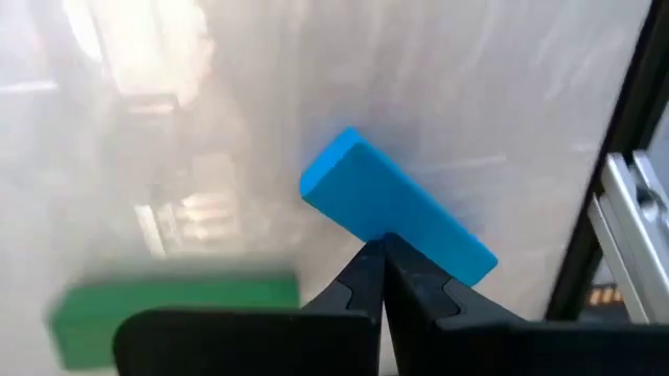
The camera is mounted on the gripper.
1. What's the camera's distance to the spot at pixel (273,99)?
3.7 inches
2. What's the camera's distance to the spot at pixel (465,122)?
4.3 inches
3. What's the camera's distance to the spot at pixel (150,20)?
3.2 inches
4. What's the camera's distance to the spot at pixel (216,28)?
3.3 inches
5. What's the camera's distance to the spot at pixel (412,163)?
4.4 inches
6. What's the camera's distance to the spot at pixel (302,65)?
3.6 inches
